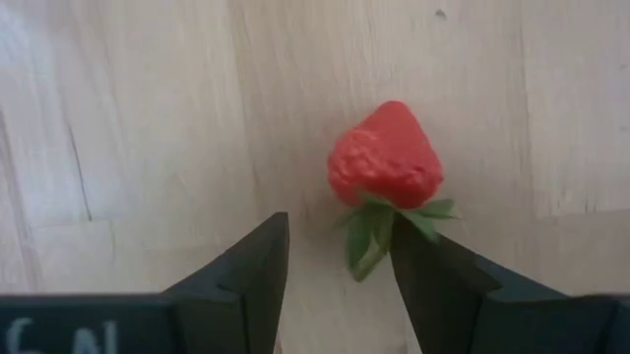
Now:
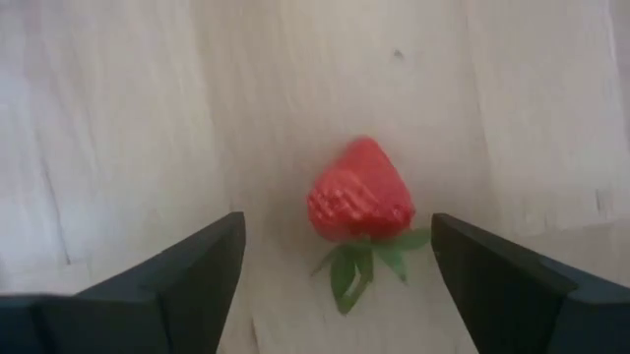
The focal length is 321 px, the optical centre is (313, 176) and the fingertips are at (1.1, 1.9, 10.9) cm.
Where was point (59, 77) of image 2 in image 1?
[81, 27]
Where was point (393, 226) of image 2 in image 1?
[412, 189]
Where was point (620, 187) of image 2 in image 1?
out of view
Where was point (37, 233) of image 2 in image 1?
[60, 189]
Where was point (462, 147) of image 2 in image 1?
[499, 117]
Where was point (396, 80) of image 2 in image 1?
[436, 43]
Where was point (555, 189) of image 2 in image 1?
[601, 167]
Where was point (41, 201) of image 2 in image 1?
[64, 157]
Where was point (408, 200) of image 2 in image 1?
[434, 166]
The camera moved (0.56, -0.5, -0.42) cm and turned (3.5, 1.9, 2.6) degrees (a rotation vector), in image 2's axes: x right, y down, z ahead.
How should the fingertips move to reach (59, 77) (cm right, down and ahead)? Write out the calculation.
In image 1: (81, 27)
Lens distortion: small
Without the rotation = (81, 27) rotated by (-3.5, -1.9, -2.6) degrees = (64, 58)
Parallax in y = 58 - 77 = -19 px
Pixels from centre = 58 - 176 = -118 px
Depth = (focal length * move down - pixels from centre * move ahead) / parallax = (321 * (-0.5) - (-118) * (-0.42)) / (-19) = (-160.5 - 49.56) / (-19) = -210.06 / (-19) = 11.1 cm
Right of the camera = (x - centre x) * depth / focal length = (59 - 313) * 11.1 / 321 = -8.8 cm
Down from the camera = (y - centre y) * depth / focal length = (77 - 176) * 11.1 / 321 = -3.4 cm
Offset = (right, down, depth) - fingertips = (-8.8, -3.4, 11.1) - (1.1, 1.9, 10.9) = (-9.9, -5.3, 0.2) cm
Is that point where the fingertips would close? no
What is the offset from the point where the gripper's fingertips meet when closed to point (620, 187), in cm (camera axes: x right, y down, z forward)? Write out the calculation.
In image 1: out of view, so can't triangulate
Estimated depth ≈ 10.8 cm
Right of the camera ≈ 10.5 cm
Down from the camera ≈ 0.4 cm
Offset = (right, down, depth) - fingertips = (10.5, 0.4, 10.8) - (1.1, 1.9, 10.9) = (9.4, -1.5, -0.1) cm
Is that point where the fingertips would close? no
